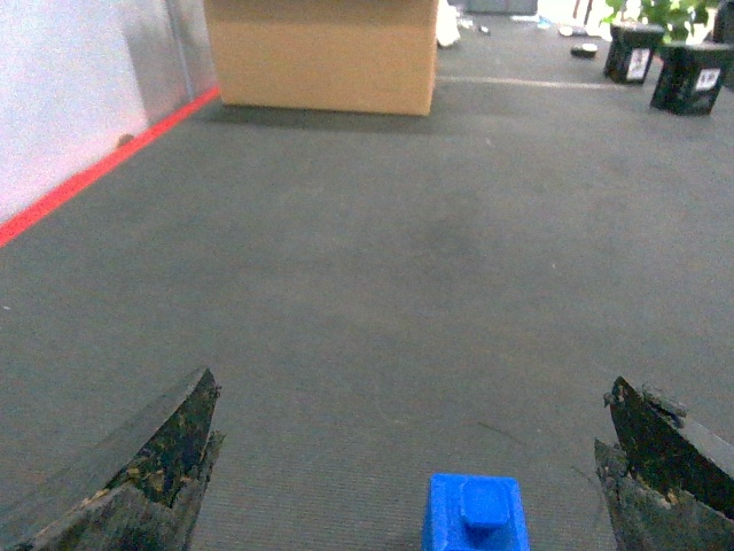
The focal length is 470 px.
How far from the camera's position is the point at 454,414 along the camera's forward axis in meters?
0.358

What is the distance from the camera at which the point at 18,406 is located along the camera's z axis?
362 millimetres

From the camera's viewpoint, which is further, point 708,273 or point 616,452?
point 708,273

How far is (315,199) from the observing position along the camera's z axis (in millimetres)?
665

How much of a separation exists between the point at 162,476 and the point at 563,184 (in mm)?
746

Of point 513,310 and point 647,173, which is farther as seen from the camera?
point 647,173

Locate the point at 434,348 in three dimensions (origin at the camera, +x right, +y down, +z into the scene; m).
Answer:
(0.050, 0.055, 0.418)

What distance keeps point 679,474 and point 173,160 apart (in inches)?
33.18

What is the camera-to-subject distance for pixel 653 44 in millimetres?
1181

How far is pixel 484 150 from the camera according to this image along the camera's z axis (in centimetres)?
83.2

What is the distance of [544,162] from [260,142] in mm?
504

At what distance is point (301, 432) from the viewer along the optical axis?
13.58 inches

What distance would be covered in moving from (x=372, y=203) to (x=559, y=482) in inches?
17.38

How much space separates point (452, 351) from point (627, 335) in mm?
171

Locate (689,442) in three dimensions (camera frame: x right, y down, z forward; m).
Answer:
(0.051, 0.026, 0.076)

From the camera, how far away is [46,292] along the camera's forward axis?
482mm

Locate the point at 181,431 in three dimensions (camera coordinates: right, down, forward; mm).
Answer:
(-36, 26, 84)

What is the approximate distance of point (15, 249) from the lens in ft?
1.803

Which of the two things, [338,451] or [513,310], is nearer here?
[338,451]

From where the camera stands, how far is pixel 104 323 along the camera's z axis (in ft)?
1.454

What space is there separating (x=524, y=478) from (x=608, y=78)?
1.342 metres

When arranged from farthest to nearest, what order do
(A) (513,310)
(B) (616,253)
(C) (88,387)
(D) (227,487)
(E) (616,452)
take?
(B) (616,253) > (A) (513,310) > (C) (88,387) > (D) (227,487) > (E) (616,452)

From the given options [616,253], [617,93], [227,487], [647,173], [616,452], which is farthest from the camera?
[617,93]
